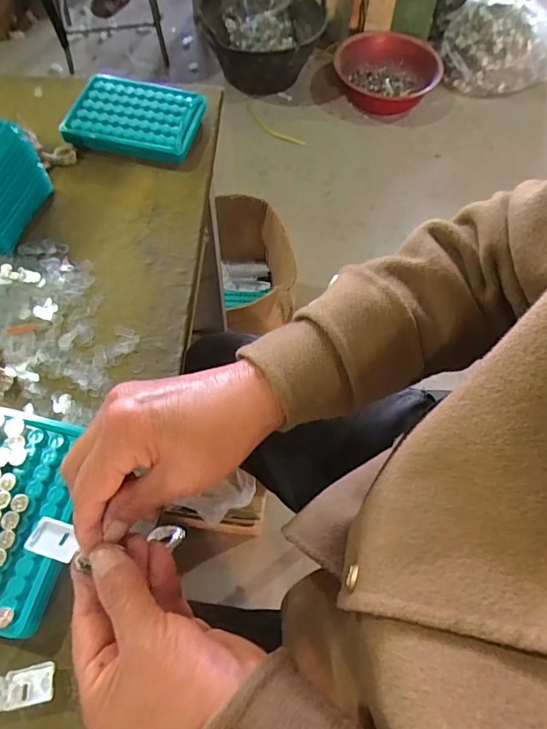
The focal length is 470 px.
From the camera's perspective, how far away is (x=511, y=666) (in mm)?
178

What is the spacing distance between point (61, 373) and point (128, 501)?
0.165 m

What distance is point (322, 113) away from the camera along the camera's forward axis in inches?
65.25

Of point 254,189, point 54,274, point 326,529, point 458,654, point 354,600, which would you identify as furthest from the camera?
point 254,189

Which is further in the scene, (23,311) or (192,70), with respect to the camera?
(192,70)

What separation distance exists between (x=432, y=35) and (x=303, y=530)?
2043mm

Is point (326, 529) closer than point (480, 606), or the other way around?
point (480, 606)

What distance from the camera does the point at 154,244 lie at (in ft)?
1.449

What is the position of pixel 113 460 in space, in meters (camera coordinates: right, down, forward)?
(-0.080, 0.048, 0.236)

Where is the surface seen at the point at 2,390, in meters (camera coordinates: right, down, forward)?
(-0.210, 0.020, 0.367)

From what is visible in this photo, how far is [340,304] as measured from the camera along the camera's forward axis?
0.280m

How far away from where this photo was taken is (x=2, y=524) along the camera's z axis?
11.84 inches

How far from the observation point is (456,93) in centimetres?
168.9

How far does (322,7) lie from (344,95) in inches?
10.49

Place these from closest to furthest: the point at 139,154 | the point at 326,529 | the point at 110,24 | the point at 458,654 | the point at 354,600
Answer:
the point at 458,654
the point at 354,600
the point at 326,529
the point at 139,154
the point at 110,24

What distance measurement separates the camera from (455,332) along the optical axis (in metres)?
0.298

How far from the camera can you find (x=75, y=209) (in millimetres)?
460

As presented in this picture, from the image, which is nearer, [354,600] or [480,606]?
[480,606]

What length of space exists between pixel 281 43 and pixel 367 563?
69.30 inches

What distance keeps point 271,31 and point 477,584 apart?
1.848 m

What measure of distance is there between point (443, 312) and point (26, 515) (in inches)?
11.71

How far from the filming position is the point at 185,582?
92.7 cm

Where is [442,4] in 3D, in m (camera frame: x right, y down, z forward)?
(0.592, -1.263, 1.658)
